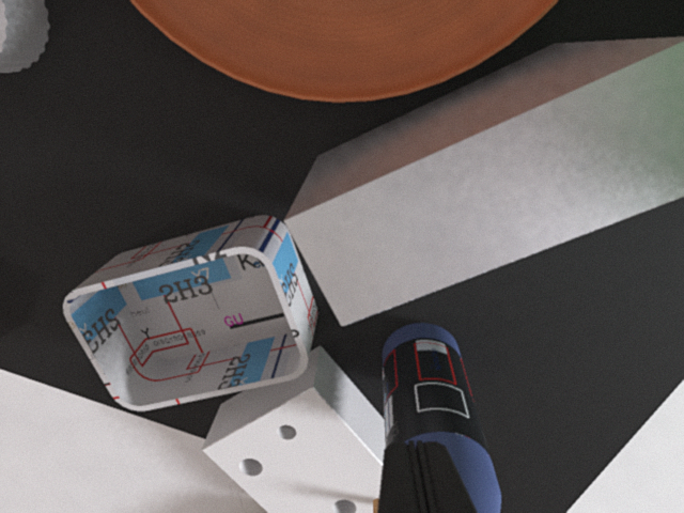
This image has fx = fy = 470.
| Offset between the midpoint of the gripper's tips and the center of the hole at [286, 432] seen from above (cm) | 10.4 |
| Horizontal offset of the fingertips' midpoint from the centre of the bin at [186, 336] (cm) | 10.2 |
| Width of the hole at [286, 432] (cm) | 1.0 |
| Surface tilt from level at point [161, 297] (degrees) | 0 |
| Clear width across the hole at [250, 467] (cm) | 1.3 |
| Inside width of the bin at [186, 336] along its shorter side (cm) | 6.6 |
